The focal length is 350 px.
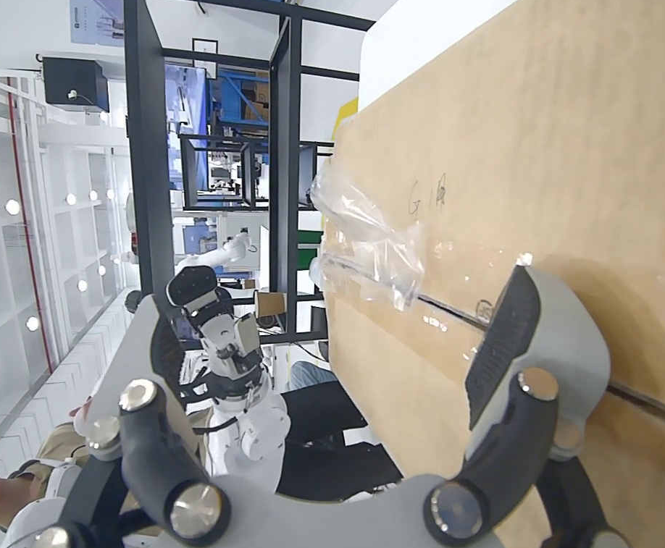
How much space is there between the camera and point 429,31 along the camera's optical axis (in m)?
0.448

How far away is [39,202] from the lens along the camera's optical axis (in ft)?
13.314

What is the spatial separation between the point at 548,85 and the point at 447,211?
0.214ft

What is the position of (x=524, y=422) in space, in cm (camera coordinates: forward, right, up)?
(7.0, 3.8, -3.1)

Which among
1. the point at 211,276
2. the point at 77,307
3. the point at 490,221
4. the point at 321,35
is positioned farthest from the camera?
the point at 77,307

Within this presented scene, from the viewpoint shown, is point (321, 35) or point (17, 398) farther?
point (17, 398)

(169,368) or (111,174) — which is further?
(111,174)

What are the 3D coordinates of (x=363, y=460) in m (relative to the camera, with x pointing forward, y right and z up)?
(0.938, 0.079, -0.502)

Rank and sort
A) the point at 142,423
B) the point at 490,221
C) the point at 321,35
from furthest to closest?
the point at 321,35 → the point at 490,221 → the point at 142,423

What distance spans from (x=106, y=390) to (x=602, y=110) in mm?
150

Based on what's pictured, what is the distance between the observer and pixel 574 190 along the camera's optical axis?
0.327 ft

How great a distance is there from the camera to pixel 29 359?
168.84 inches

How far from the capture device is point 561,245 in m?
0.105

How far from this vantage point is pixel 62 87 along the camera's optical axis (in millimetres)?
2836

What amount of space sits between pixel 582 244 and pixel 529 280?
0.084 feet

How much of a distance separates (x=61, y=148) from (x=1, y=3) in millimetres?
2143

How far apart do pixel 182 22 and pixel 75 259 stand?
11.076ft

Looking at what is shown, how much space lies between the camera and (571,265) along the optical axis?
102 millimetres

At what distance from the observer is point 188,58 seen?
3.226ft

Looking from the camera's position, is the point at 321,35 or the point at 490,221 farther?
the point at 321,35

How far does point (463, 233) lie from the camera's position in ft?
0.485

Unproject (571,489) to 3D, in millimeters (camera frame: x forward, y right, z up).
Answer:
(72, 51, -47)

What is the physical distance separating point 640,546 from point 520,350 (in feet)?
0.204
